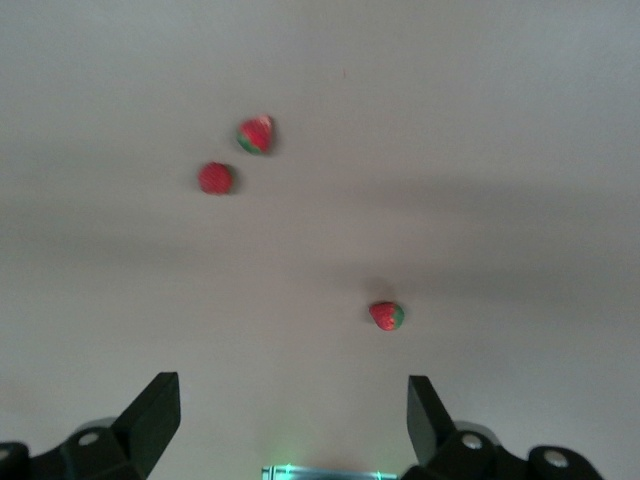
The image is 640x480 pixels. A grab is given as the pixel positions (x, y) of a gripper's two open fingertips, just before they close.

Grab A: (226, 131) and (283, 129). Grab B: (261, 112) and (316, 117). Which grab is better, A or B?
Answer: A

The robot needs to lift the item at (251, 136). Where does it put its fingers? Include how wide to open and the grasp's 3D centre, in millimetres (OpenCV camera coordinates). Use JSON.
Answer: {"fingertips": [[239, 112], [273, 157]], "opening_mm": 52, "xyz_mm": [-62, -100, 365]}

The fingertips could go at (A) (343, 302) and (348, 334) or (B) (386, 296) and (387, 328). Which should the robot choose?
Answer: B

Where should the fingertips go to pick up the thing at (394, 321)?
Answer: [[385, 333], [387, 291]]

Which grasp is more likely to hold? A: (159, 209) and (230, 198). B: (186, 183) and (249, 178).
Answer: B

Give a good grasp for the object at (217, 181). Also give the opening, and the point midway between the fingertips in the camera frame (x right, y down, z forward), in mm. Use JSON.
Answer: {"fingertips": [[198, 157], [236, 197]], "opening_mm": 52, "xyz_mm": [-103, -63, 382]}

